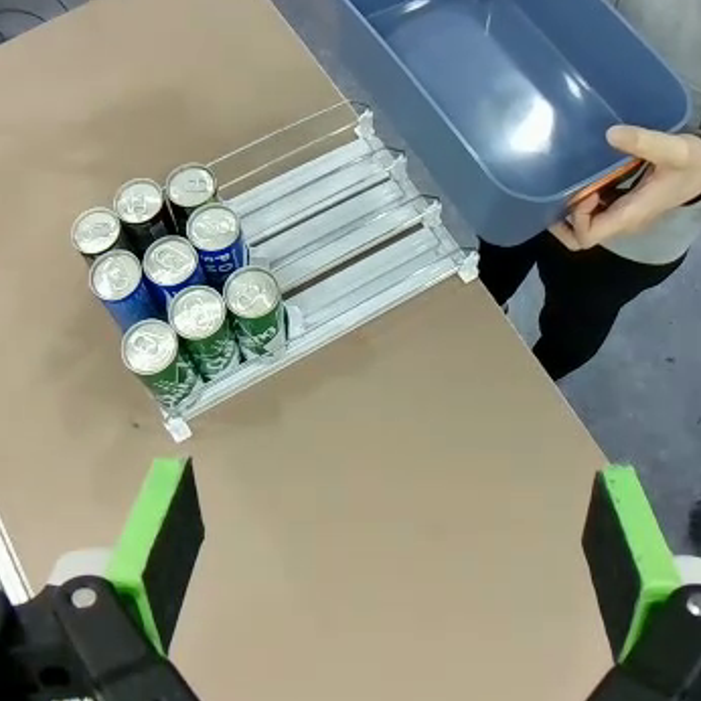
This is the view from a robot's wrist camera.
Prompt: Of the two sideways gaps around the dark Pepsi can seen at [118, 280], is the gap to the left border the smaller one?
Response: Yes.

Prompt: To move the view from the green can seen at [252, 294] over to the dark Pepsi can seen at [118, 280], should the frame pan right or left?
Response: Left.

